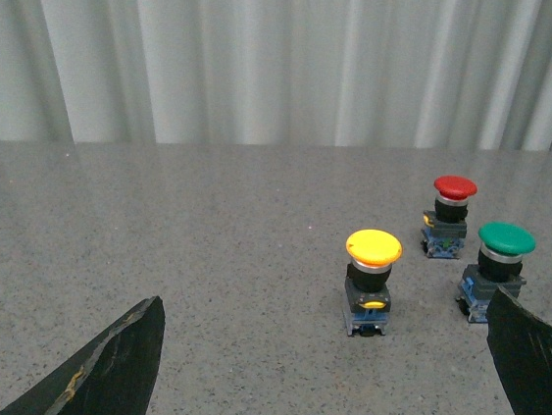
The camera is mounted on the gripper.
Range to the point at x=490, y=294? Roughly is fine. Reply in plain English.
Maybe 29 centimeters.

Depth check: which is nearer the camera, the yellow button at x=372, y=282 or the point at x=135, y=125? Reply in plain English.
I'd say the yellow button at x=372, y=282.

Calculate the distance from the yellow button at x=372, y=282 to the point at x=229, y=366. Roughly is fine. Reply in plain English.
The distance is about 12 centimeters.

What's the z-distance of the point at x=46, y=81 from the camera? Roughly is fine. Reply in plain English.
Looks like 69 centimeters.

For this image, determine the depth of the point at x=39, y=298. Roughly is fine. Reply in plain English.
Roughly 33 centimeters from the viewpoint.

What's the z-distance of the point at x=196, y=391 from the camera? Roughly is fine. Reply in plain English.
About 25 centimeters from the camera.

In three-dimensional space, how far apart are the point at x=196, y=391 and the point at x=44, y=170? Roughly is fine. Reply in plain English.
The distance is about 49 centimeters.

